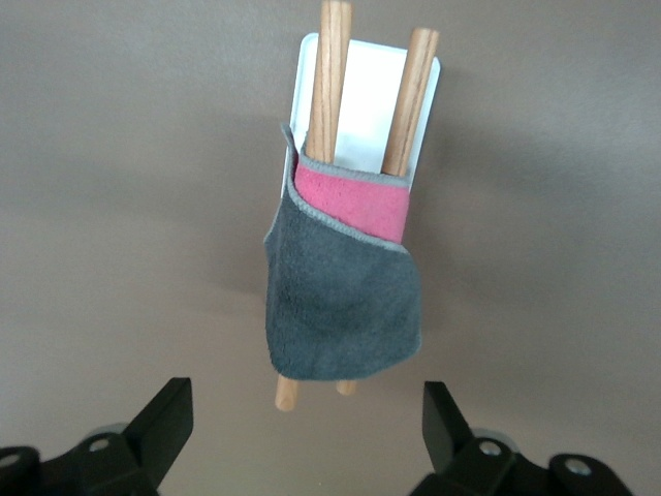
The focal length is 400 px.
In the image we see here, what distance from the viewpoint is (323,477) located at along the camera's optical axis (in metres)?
0.456

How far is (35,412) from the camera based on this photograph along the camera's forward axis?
1.464 feet

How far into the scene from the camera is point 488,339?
0.380 metres

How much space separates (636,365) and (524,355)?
0.107 meters

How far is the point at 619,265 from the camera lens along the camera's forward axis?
0.346 metres

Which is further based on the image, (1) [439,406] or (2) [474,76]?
(2) [474,76]

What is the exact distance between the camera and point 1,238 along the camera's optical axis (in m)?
0.371

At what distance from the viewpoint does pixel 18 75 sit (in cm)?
32.0

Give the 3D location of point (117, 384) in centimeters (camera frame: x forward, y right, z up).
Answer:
(42.6, -23.2, -14.2)

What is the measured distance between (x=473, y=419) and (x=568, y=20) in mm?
364

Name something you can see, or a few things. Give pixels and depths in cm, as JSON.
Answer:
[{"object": "tray", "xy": [364, 97], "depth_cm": 29.0}, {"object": "cloth", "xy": [344, 293], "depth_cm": 23.5}]

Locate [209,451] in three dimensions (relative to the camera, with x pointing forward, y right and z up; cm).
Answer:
(45.2, -14.2, -22.6)

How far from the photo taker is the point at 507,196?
331 mm

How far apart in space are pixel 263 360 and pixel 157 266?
138mm

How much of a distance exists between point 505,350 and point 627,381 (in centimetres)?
12.5

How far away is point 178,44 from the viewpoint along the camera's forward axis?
12.01 inches

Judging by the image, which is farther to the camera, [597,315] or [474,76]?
[597,315]

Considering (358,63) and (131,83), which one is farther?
(131,83)
